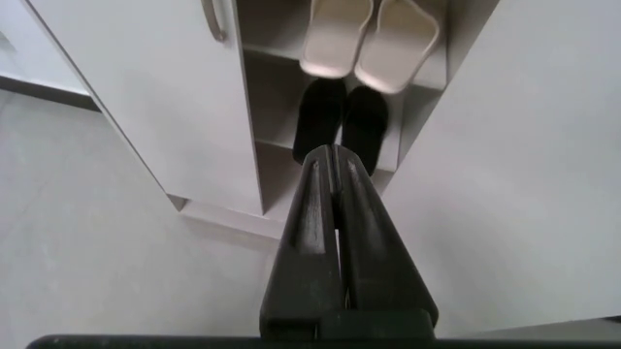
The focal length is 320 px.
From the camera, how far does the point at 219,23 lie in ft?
1.310

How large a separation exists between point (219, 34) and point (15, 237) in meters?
0.880

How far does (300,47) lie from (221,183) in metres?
0.392

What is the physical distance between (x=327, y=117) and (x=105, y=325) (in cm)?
72.1

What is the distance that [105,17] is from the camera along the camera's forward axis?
17.12 inches

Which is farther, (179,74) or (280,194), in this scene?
(280,194)

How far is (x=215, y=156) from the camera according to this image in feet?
2.189

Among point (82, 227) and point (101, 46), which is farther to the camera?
point (82, 227)

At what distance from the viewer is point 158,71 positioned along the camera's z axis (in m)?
0.497

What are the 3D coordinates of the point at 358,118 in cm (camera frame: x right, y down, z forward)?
(9.4, -10.5, 60.3)

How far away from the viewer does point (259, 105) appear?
25.85 inches

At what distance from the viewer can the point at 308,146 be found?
0.595m

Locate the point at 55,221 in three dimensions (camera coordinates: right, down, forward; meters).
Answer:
(-0.698, 0.130, 0.874)

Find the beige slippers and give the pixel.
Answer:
(393, 50)

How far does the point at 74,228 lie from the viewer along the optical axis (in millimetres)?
864

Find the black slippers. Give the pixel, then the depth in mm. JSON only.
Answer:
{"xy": [345, 122], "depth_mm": 619}

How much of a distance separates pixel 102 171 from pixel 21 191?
229mm

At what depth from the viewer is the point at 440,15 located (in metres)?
0.435

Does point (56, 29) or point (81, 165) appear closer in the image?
point (56, 29)
